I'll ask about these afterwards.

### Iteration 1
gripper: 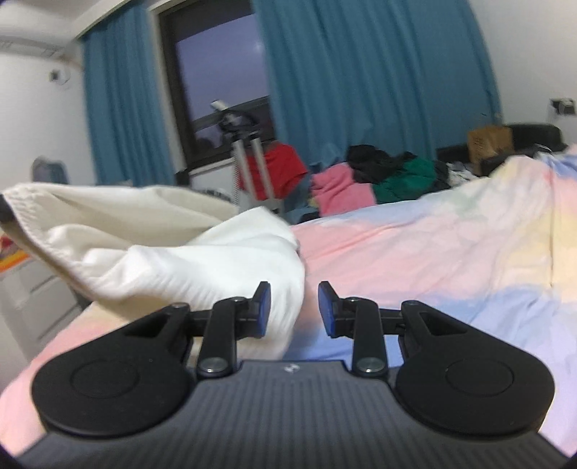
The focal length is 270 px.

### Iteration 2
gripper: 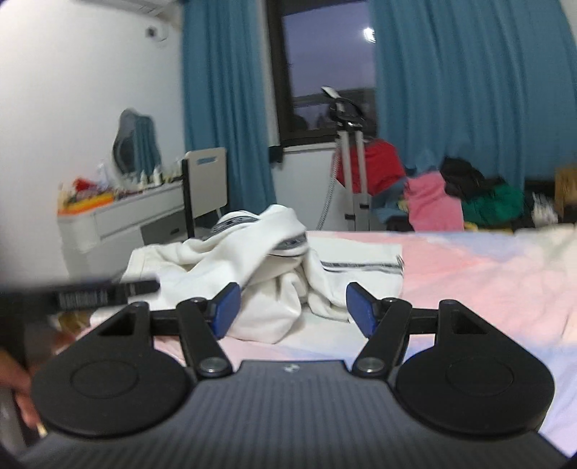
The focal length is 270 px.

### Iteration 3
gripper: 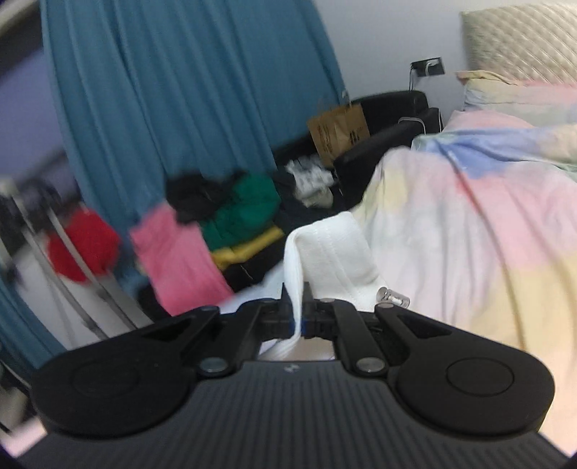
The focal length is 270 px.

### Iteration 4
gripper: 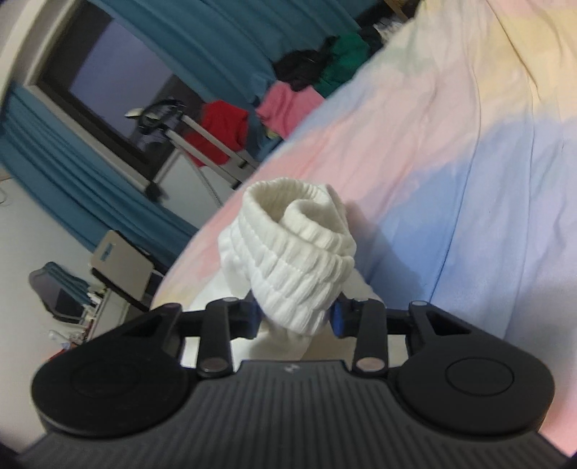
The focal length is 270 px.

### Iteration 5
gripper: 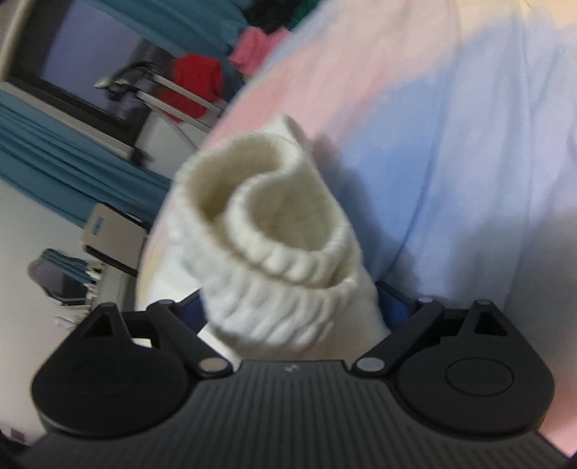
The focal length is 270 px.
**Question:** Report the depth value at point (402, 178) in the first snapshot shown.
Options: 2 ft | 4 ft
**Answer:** 4 ft

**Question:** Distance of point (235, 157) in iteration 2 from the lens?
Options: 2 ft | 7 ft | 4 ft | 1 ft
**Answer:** 7 ft

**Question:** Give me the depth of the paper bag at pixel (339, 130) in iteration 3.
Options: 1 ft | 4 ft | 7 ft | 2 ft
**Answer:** 4 ft

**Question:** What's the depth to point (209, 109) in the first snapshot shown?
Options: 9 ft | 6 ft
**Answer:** 6 ft

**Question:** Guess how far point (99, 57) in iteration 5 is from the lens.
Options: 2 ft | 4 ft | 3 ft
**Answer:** 4 ft

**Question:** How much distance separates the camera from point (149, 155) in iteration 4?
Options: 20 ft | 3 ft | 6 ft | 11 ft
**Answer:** 6 ft

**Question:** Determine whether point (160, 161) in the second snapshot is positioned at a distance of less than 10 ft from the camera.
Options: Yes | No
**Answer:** Yes

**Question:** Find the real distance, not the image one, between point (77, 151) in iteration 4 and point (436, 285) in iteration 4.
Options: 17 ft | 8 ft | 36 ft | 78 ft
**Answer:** 8 ft

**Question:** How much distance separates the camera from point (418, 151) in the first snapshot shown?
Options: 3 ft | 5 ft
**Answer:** 5 ft

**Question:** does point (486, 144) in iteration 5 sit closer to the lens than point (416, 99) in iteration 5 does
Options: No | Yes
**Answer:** Yes

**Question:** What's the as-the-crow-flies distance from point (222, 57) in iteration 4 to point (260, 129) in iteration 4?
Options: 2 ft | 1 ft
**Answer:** 2 ft

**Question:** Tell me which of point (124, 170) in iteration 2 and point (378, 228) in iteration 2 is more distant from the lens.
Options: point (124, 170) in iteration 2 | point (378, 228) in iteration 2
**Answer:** point (124, 170) in iteration 2

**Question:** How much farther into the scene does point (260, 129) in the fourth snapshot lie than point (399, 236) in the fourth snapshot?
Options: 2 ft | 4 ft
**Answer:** 4 ft

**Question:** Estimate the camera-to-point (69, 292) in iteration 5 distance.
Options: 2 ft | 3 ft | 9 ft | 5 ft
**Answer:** 5 ft

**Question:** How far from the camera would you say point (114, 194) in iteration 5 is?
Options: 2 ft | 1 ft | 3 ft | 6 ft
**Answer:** 6 ft

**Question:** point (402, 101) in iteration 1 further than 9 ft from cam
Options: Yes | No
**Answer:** No

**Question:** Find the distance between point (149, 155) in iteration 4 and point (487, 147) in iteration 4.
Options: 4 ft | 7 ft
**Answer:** 7 ft

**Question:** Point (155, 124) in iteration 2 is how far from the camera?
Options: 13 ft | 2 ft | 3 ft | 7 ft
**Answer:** 7 ft

